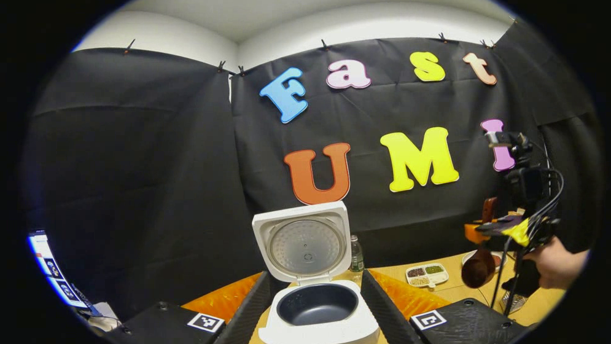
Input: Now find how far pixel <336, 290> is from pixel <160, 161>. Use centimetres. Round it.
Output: 80
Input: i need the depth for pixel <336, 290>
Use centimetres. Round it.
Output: 41
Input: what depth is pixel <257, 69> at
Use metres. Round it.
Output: 1.01
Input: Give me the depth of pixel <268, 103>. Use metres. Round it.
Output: 0.98
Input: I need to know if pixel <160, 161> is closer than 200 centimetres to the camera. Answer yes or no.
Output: yes
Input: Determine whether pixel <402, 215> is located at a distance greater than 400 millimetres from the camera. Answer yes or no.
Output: yes
